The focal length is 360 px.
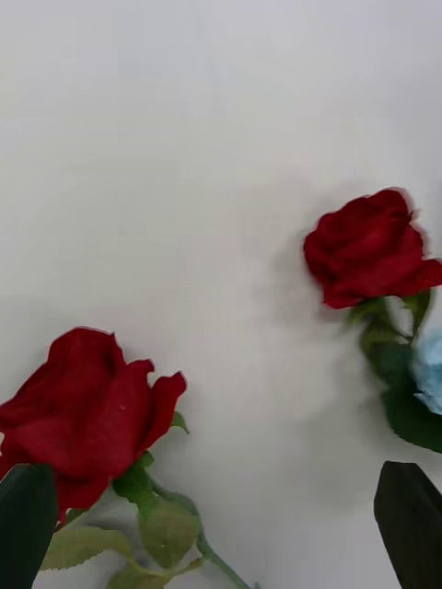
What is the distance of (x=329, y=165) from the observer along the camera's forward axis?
0.295m

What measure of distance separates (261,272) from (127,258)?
0.094 meters

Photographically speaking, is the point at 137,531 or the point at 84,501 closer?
the point at 84,501

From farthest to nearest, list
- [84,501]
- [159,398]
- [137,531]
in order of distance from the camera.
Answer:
[137,531] > [159,398] > [84,501]

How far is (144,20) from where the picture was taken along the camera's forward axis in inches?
9.82

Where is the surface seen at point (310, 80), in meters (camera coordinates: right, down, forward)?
(0.077, -0.179, 0.299)

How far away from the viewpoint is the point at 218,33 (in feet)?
0.890

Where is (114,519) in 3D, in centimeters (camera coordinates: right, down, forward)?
(-5.9, 12.8, 20.3)

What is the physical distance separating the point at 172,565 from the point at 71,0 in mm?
346

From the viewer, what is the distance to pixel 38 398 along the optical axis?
152 mm

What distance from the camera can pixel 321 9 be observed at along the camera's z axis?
1.032 ft

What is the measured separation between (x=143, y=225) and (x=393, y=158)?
240 millimetres

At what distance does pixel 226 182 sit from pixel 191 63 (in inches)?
3.58

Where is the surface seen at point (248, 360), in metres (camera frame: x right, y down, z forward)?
(0.020, 0.045, 0.247)

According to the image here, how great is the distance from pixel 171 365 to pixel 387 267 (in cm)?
14.7

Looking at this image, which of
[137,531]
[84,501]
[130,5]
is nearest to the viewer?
[84,501]

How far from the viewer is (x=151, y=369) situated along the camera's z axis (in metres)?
0.183

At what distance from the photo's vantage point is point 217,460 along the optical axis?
23.0 centimetres

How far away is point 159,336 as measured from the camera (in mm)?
226

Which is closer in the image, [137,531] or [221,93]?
[137,531]

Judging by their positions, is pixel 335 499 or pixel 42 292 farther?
pixel 335 499

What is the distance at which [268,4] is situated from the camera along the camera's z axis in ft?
0.960

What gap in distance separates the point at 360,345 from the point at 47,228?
9.30 inches
